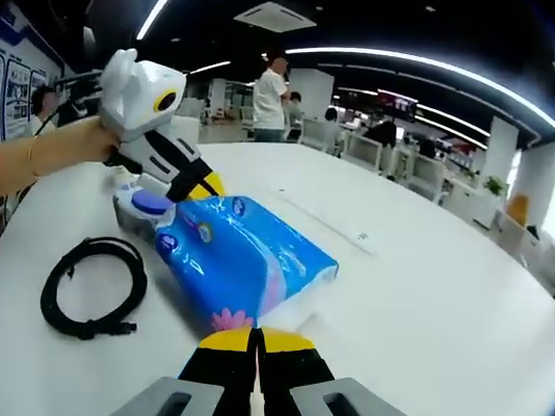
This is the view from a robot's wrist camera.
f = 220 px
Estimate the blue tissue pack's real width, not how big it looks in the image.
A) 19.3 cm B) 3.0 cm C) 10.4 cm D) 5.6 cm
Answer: C) 10.4 cm
